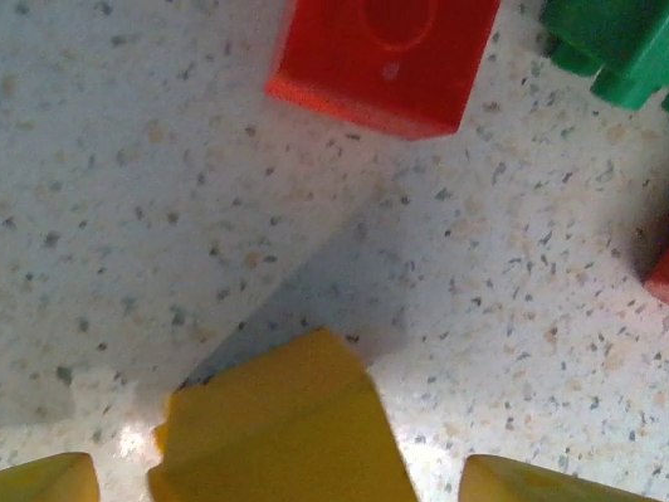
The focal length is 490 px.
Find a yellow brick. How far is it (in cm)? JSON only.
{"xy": [282, 459], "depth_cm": 8.5}
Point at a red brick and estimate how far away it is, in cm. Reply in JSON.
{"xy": [382, 57], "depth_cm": 7.8}
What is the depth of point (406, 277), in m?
0.11
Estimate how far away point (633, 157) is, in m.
0.11
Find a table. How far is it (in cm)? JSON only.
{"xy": [55, 189], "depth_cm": 9.5}
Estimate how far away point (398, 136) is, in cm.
10.1
